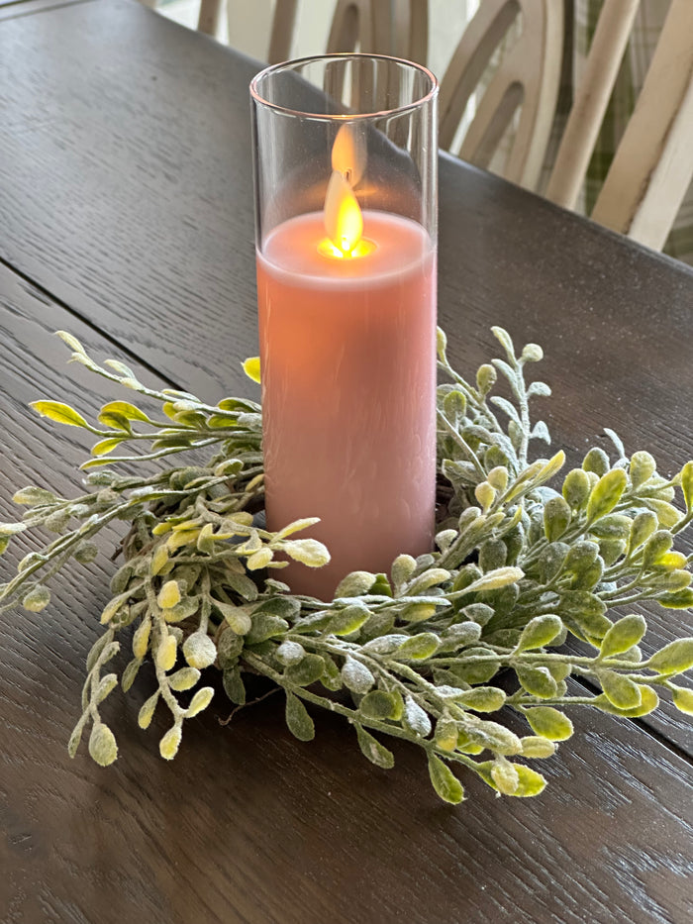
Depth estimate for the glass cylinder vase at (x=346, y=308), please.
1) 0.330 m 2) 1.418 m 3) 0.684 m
3
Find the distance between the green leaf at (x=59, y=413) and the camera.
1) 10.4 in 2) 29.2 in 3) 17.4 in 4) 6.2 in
2
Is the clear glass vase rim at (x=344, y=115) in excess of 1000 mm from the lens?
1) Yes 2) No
2
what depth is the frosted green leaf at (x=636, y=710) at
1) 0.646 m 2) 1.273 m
1
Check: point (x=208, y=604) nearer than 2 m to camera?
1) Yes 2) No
1
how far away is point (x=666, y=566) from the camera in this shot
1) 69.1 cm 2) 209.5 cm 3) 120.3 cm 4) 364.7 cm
1
